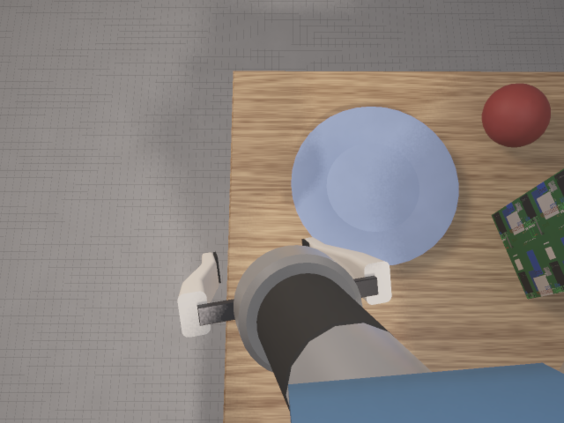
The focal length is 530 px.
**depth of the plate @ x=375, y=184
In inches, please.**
22.3

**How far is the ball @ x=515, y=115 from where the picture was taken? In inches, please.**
20.6

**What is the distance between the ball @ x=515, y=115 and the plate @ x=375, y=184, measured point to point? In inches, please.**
6.1

